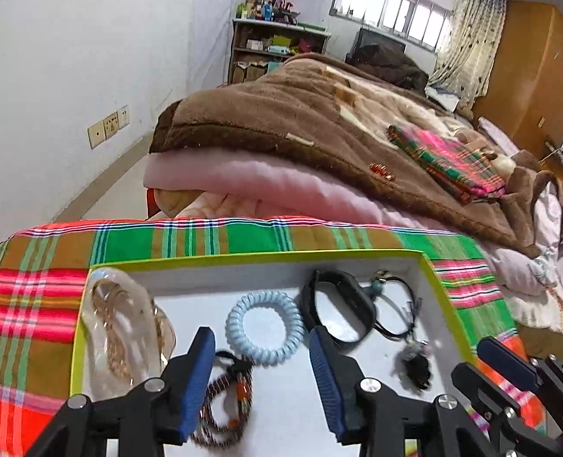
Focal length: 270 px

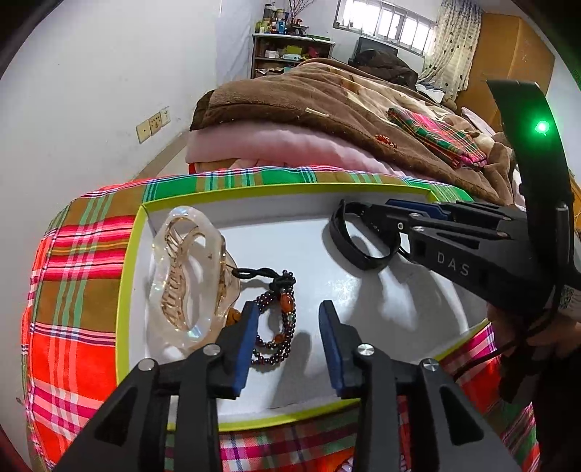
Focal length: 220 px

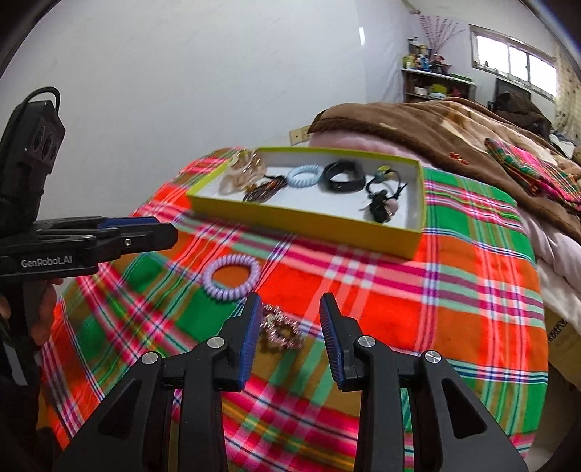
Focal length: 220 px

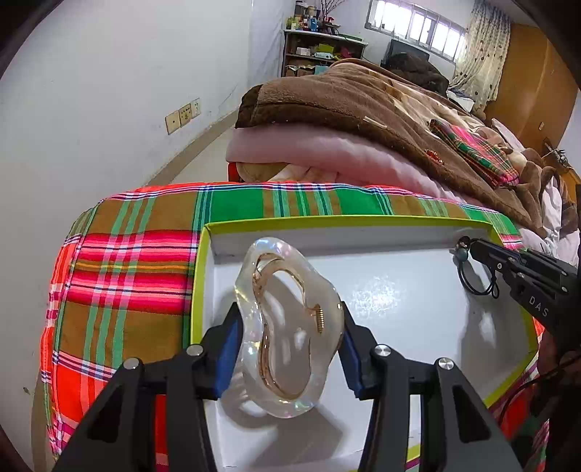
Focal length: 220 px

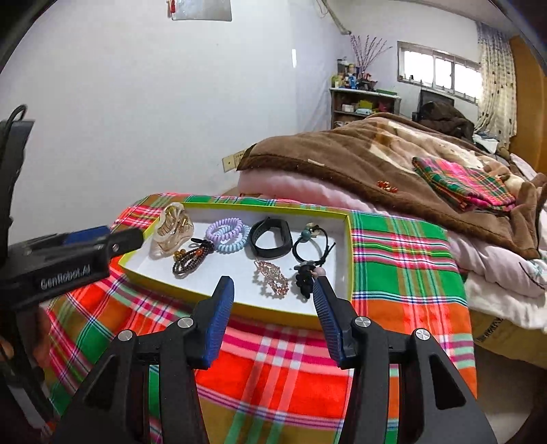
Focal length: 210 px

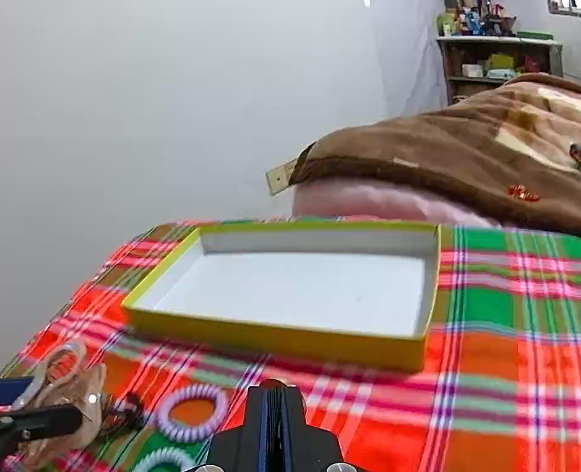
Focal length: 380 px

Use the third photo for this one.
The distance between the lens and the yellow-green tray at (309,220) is 20.2 centimetres.
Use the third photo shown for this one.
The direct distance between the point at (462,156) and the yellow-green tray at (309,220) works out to 47.4 centimetres.
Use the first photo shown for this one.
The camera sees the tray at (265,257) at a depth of 19.2 centimetres.
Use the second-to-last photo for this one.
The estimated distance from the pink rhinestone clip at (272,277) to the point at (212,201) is 20.3 centimetres.
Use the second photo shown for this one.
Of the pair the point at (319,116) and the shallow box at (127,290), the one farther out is the point at (319,116).
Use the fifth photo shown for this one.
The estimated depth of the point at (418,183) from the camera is 46.2 centimetres.
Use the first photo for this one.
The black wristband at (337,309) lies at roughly 20.4 centimetres from the camera.
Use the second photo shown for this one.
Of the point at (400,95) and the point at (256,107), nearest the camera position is the point at (256,107).
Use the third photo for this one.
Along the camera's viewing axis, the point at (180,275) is 20.8 centimetres out.
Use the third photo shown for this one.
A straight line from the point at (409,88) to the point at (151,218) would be 248.5 centimetres long.
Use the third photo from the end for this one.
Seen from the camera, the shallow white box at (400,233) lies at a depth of 16.0 centimetres.
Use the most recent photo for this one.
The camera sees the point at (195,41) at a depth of 107.3 centimetres.
